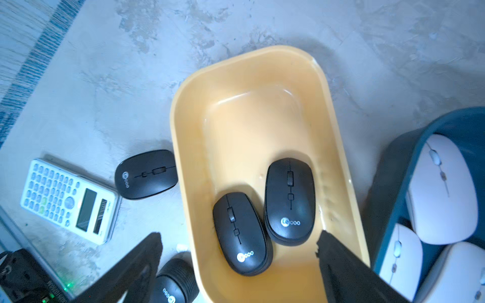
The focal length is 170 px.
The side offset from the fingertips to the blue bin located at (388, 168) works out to 0.16 meters to the right.
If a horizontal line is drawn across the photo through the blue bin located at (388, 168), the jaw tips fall below it.
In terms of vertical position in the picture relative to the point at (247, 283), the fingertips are further up.
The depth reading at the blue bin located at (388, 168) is 0.18 meters.
